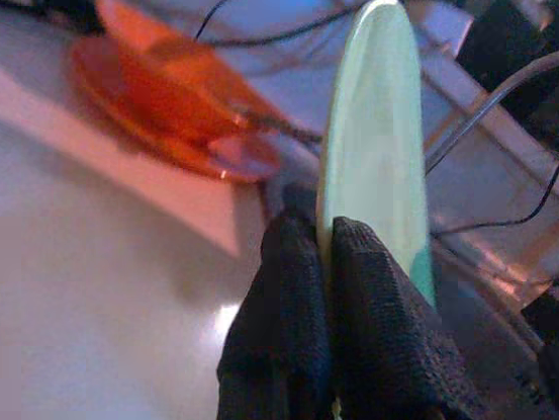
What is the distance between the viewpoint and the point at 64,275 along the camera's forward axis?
18.1cm

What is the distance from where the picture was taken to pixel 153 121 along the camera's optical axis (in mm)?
343

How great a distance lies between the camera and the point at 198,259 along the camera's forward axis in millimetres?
251

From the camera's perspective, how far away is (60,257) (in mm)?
187

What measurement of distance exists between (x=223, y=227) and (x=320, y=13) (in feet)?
1.171

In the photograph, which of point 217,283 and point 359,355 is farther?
point 217,283

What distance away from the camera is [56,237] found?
19.5cm

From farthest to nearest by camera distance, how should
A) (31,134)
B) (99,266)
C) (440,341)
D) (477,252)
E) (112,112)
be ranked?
(477,252), (112,112), (31,134), (99,266), (440,341)

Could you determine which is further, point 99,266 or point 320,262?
point 99,266

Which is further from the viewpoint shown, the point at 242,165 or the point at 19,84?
the point at 242,165

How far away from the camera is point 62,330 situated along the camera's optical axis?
16.1 cm

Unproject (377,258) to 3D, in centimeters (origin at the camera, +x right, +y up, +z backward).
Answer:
(1.7, -0.9, -7.3)

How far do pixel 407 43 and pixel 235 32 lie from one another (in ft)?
1.269

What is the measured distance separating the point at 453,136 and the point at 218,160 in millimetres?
390

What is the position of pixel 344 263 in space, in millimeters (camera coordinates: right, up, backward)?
(12, -10, -77)

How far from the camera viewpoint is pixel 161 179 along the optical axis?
29.5cm

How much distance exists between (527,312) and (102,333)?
29.27 inches

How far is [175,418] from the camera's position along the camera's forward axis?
0.532 ft

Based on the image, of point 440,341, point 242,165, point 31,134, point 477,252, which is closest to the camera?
point 440,341

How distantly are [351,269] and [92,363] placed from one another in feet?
0.428

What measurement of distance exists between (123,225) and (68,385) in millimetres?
102

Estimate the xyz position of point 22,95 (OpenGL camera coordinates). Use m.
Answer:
(-0.171, 0.076, -0.268)

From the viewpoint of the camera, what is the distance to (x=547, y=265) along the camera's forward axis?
73.5 cm
